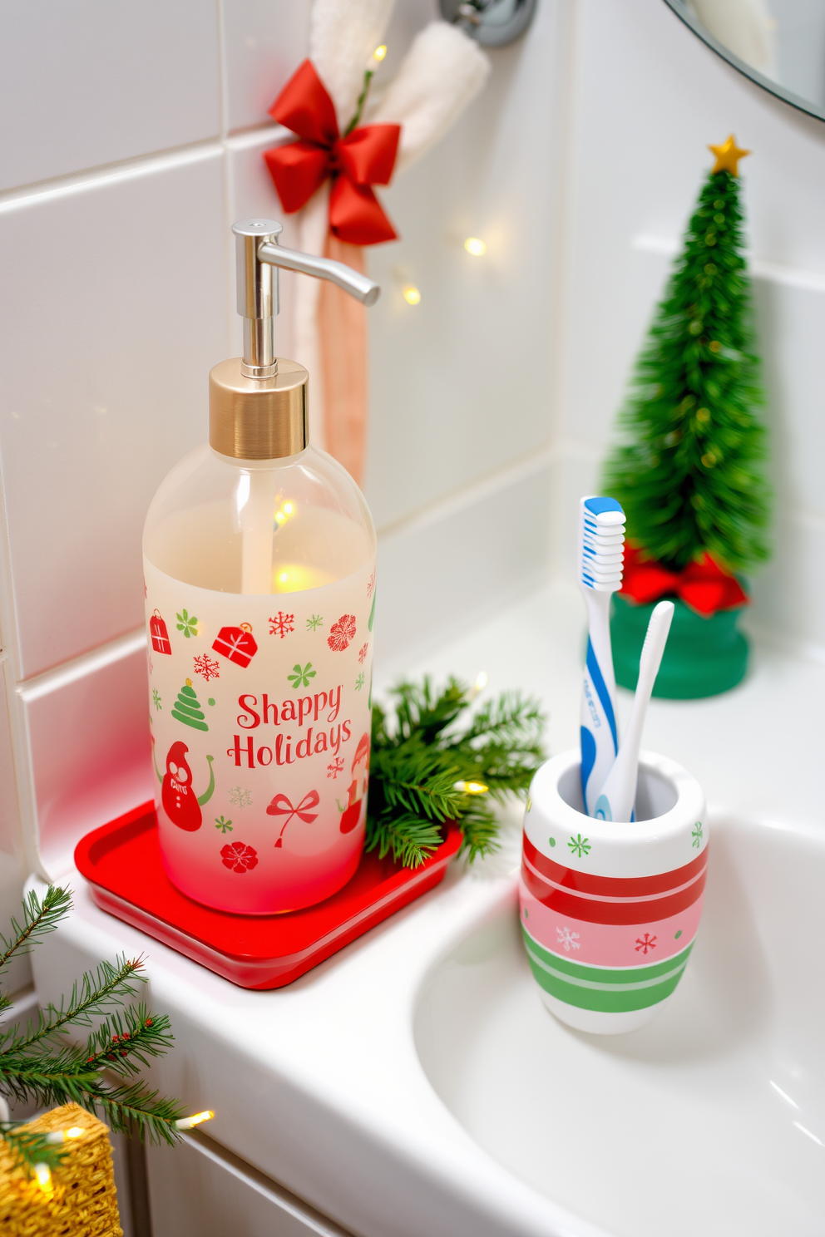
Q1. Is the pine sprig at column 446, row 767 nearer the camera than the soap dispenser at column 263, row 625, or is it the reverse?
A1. The soap dispenser

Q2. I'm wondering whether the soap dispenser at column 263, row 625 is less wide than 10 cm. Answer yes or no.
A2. Yes

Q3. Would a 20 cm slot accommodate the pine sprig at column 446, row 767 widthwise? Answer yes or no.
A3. Yes

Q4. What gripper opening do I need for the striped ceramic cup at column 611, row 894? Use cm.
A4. 5.5 cm

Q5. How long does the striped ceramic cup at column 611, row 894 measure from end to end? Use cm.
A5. 8.5 cm

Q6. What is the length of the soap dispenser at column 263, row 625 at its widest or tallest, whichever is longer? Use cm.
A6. 19.8 cm

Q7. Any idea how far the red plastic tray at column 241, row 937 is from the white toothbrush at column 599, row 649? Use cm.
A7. 13.8 cm

